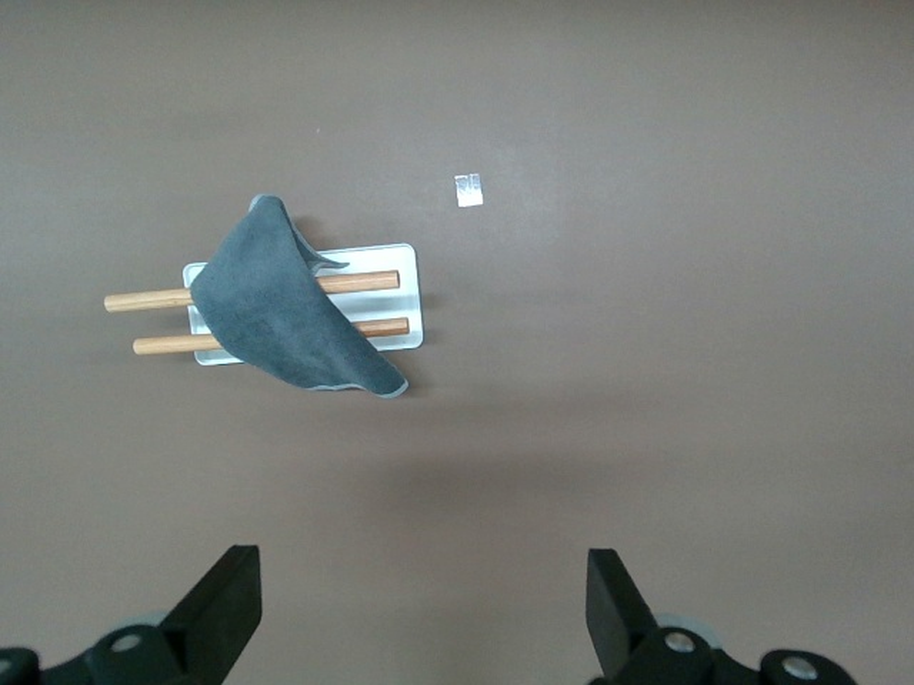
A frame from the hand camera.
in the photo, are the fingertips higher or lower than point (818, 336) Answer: The fingertips are lower in the photo.
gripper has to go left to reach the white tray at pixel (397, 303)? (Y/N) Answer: Y
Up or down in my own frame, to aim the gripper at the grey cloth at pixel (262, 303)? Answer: You'd move up.
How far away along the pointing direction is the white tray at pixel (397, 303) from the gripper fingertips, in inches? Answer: 16.1 in along the approach axis.
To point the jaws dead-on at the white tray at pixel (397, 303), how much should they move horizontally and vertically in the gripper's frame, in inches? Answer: It's 2.2 in left and 2.9 in up.
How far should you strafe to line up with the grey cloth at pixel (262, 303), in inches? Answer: Best guess: 5.8 in left.
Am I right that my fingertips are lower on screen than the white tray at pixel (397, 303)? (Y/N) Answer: Y.
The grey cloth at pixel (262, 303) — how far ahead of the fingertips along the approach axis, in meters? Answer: Roughly 0.277 m ahead of the tips.
